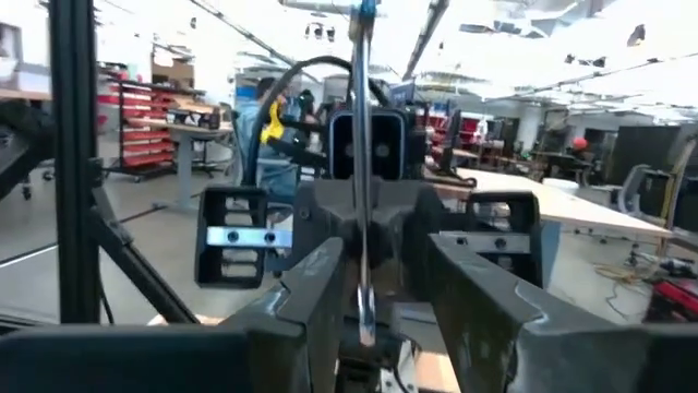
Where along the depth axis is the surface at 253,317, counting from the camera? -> Approximately 0.06 m
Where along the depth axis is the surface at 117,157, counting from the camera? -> Approximately 4.01 m
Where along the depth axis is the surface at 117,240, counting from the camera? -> Approximately 0.42 m
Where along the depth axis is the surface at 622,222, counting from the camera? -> Approximately 1.61 m
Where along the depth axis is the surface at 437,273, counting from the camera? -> Approximately 0.09 m
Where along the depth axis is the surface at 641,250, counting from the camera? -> Approximately 3.49 m
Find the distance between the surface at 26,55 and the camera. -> Approximately 2.95 m
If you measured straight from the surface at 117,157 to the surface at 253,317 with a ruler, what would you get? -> Approximately 4.76 m
